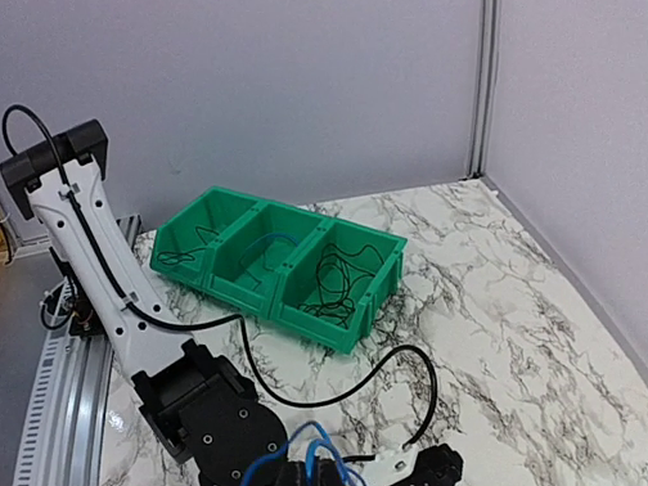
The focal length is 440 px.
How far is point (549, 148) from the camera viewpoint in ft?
2.236

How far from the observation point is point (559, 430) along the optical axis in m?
0.443

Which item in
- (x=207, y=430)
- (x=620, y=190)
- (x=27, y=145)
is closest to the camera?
(x=207, y=430)

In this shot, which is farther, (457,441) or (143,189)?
(143,189)

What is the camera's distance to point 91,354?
0.571 meters

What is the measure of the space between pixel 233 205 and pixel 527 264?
505mm

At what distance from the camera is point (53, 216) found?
0.951 feet

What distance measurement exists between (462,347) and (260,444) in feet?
1.262

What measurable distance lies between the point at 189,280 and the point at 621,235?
2.102 feet

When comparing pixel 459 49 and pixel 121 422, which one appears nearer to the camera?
pixel 121 422

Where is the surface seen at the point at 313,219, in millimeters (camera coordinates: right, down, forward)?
(-17, -36, 674)

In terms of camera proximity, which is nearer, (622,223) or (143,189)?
(622,223)

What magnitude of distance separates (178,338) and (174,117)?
1.824 ft

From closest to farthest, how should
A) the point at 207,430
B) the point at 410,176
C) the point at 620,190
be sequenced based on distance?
the point at 207,430 < the point at 620,190 < the point at 410,176

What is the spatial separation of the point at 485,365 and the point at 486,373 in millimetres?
12

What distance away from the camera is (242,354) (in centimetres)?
56.7

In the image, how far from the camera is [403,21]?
29.13 inches

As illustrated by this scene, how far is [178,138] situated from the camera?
30.80 inches

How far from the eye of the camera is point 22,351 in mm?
572

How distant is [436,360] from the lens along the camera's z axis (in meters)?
0.542

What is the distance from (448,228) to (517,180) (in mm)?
191

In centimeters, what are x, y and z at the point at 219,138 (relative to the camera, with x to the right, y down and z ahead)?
(-19.5, -19.7, 80.2)

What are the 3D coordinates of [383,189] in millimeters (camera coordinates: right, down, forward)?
(129, -115, 947)
